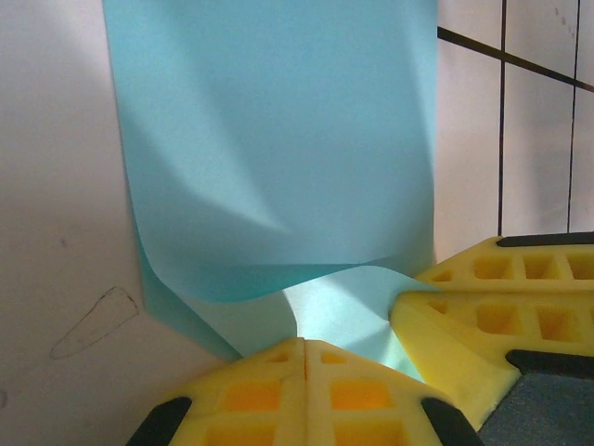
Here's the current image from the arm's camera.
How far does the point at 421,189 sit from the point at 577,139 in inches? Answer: about 6.9 inches
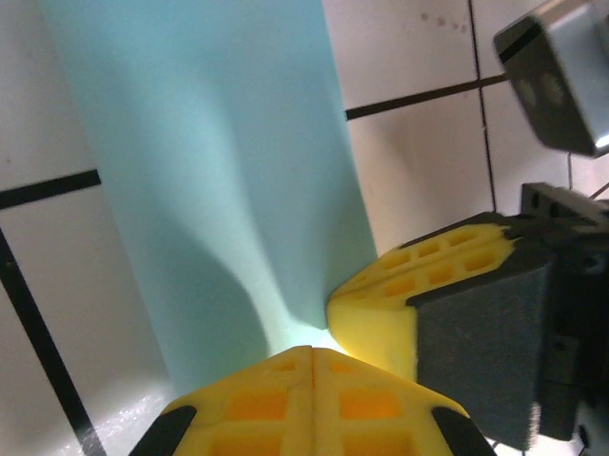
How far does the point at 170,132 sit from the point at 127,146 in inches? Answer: about 0.5 inches
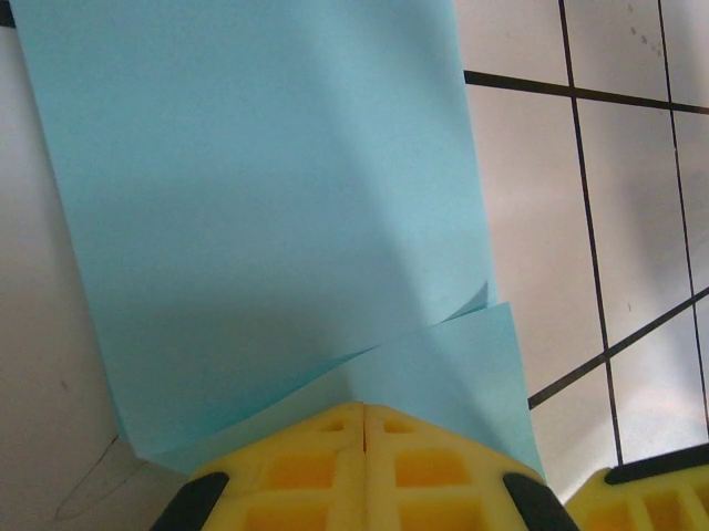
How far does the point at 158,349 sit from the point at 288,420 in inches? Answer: about 1.1 inches
